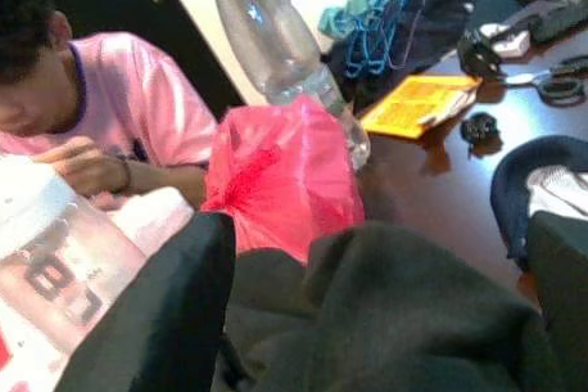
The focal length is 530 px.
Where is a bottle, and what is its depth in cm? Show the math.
Pixel: (272, 43)
Opposite edges: (245, 72), (310, 33)
Size in the image = √((310 − 245)² + (72 − 33)²) = 76 px
Real size ≈ 7.4 cm
Distance = focal length × real size ÷ size in the image = 530 × 7.4 ÷ 76 = 51.6 cm
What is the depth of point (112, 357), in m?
0.067
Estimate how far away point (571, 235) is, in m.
0.093
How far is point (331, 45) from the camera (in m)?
1.233
